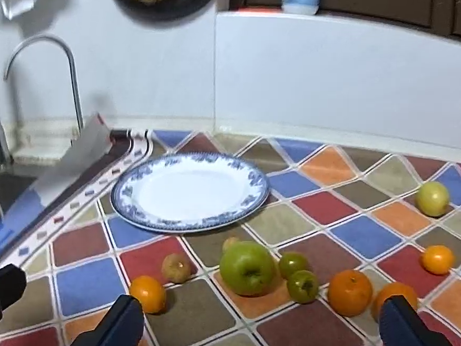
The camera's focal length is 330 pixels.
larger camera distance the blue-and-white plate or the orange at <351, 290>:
The blue-and-white plate.
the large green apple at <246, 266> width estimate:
0.05 m.
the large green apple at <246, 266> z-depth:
0.28 m.
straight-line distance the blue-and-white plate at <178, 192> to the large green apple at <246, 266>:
0.21 m.
